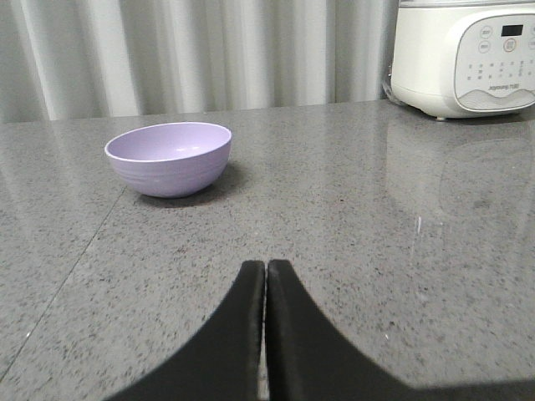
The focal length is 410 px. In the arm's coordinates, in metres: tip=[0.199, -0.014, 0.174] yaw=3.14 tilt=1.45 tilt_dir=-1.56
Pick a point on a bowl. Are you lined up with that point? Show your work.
Bowl: pixel (155, 152)
Going straight down, the gripper lands: below the picture
Gap right in the picture ≈ -0.137 m
Gap up in the picture ≈ 0.366 m
Picture right, in the arm's axes = (cos(yaw), sin(yaw)) = (cos(3.14), sin(3.14)) = (-1.000, 0.002)
Picture up, in the arm's axes = (-sin(yaw), cos(yaw)) = (-0.002, -1.000)
Move = gap right × picture right + gap up × picture up = -0.137 × (-1.000, 0.002) + 0.366 × (-0.002, -1.000) = (0.136, -0.366) m
New position = tip + move = (0.199, -0.014) + (0.136, -0.366) = (0.335, -0.380) m
Length of the move = √(0.136² + (-0.366)²) = 0.390 m
Lined up (within 0.02 m)? 0.390 ≥ 0.02, so no
